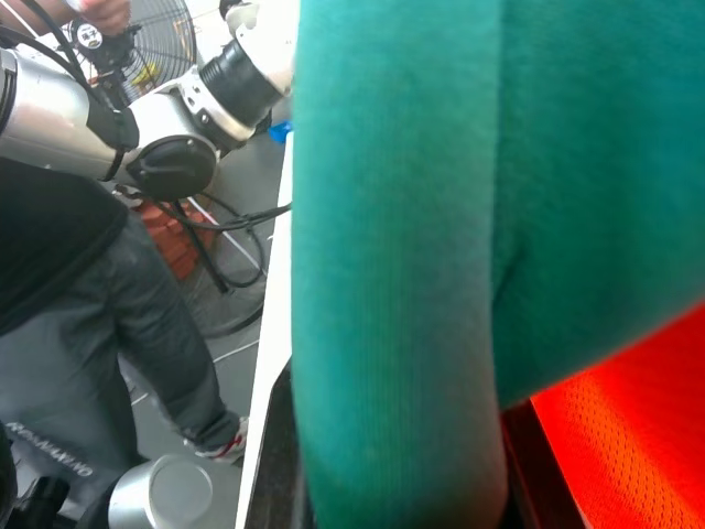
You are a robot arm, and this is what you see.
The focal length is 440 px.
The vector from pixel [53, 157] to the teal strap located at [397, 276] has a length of 31.3cm.
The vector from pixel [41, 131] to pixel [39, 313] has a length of 38.3cm.
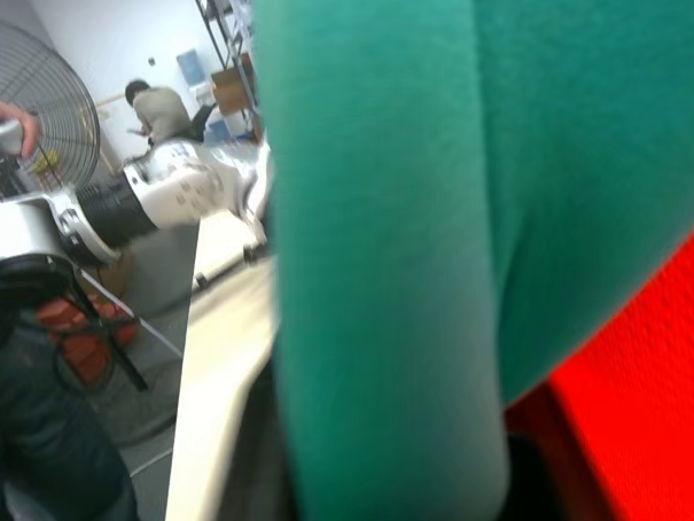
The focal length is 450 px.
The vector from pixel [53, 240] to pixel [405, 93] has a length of 36.2cm.
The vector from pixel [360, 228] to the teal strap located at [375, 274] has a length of 0.6cm.
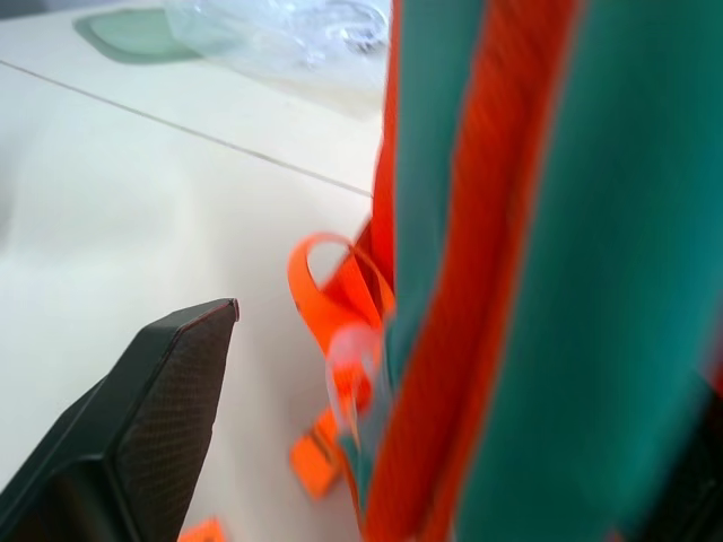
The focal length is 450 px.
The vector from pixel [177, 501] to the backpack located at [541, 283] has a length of 6.2cm.
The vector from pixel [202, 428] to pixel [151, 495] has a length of 1.8cm.
